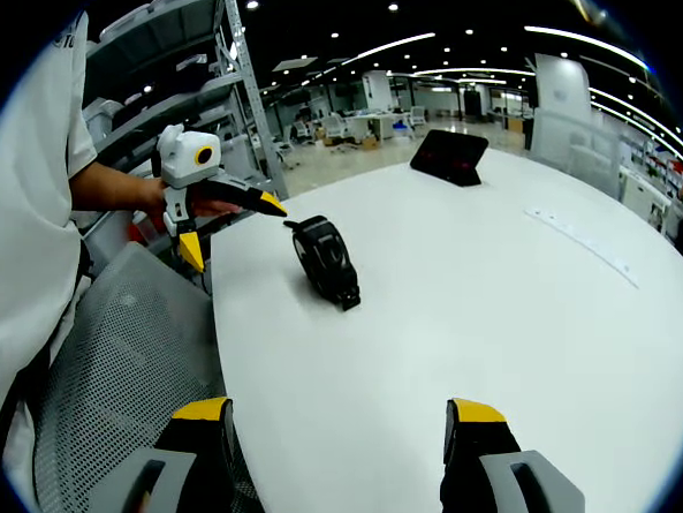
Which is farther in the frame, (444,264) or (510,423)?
(444,264)

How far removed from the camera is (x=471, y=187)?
0.495 metres

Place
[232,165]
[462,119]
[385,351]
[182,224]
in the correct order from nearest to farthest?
1. [385,351]
2. [182,224]
3. [232,165]
4. [462,119]

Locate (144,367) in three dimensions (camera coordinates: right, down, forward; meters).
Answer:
(-0.201, 0.105, 0.168)

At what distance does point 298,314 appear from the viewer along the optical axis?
0.918 ft

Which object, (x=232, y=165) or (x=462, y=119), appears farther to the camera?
(x=462, y=119)

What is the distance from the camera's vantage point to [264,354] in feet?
0.777

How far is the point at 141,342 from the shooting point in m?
0.183

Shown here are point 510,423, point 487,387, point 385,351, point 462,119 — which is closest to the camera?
point 510,423

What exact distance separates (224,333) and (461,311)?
0.932ft

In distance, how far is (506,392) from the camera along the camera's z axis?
0.146 metres

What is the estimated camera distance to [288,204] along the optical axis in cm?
60.4

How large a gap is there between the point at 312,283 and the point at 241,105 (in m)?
1.489

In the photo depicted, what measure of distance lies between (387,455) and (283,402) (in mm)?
102

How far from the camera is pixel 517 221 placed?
0.345 metres

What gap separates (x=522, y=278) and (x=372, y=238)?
231mm

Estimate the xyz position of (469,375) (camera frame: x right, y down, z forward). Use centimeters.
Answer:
(11.1, 9.9, 17.1)

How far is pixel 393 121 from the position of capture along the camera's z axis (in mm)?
4400

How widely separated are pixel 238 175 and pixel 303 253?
1119mm

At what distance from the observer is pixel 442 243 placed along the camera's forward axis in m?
0.334

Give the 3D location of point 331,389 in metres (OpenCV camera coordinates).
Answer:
(-0.009, 0.114, 0.189)

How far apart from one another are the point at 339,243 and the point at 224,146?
115.4 centimetres

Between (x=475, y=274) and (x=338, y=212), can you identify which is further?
(x=338, y=212)
